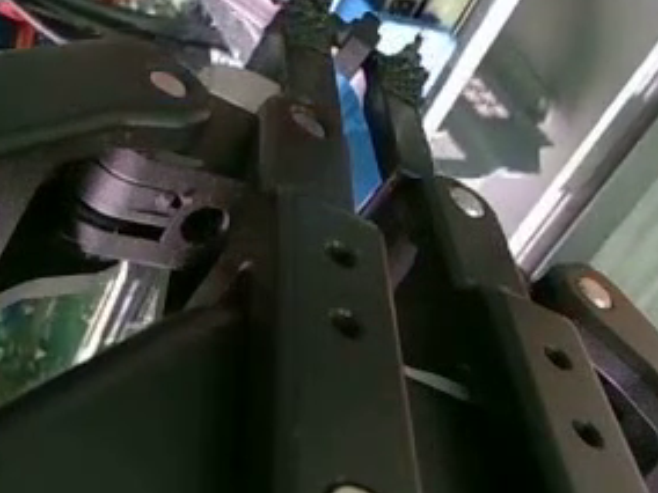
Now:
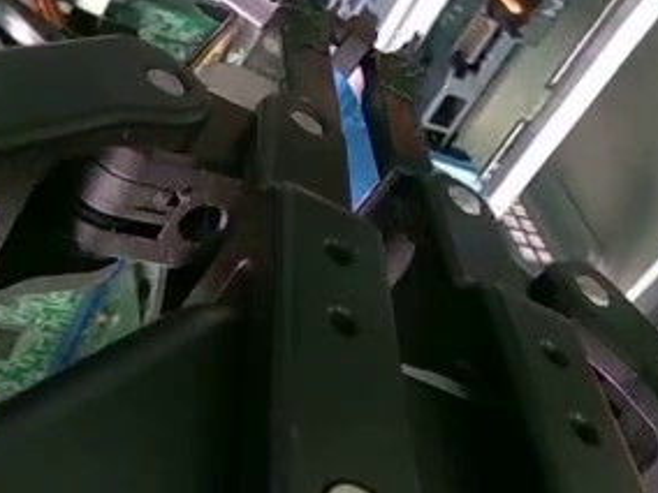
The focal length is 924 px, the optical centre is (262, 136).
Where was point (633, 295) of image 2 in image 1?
[599, 131]
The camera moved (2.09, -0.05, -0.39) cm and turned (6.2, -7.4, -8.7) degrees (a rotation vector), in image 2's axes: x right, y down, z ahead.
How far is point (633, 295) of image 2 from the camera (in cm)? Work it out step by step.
Match in image 1: (599, 131)
Lens distortion: small
Without the rotation = (599, 131) rotated by (-6.2, 7.4, 8.7) degrees = (734, 298)
Disparity in x = 734 - 633 = 101 px
Pixels from centre = 734 - 262 = 472 px
Depth = (focal length * move right - pixels from centre * move ahead) / disparity = (924 * 2.09 - 472 * (-0.39)) / 101 = (1931.16 - (-184.08)) / 101 = 2115.24 / 101 = 20.9 cm
